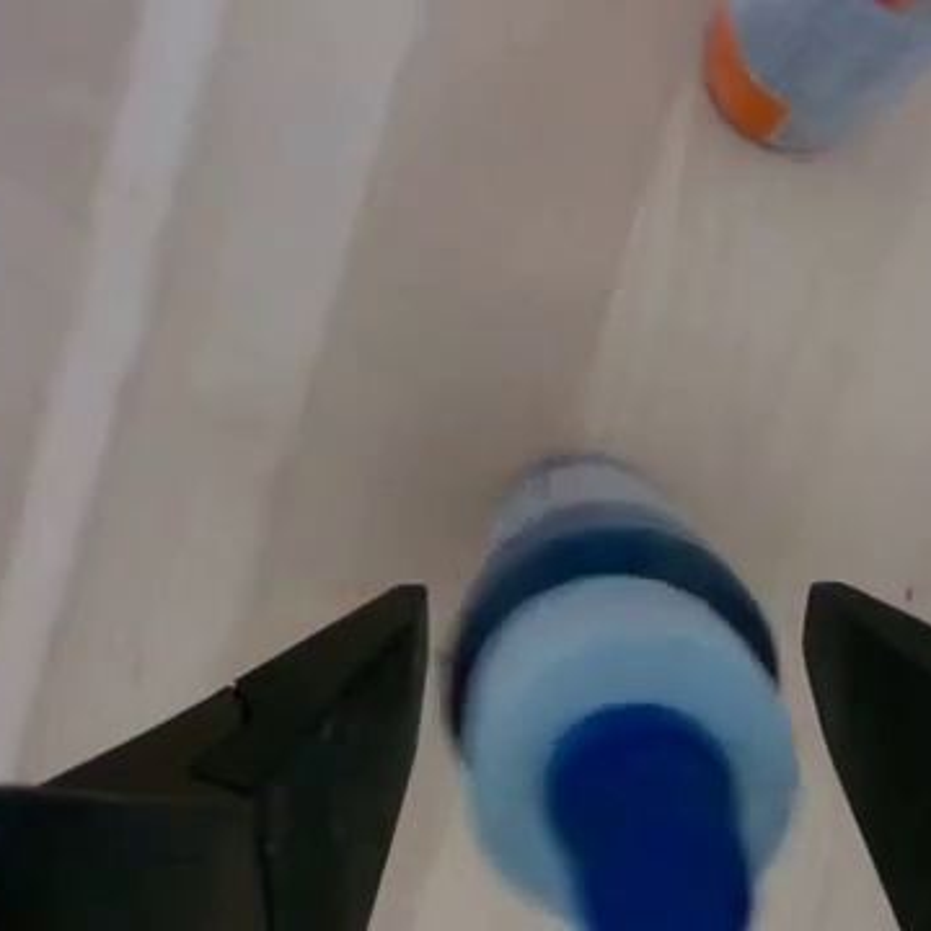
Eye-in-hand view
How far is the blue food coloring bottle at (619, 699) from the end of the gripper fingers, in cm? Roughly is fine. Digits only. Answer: 5
